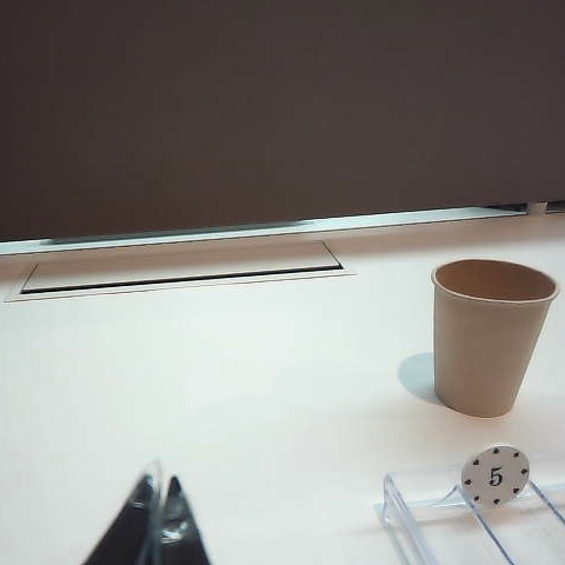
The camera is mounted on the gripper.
| the cup at pixel (491,303) measured length (cm) | 10.6 |
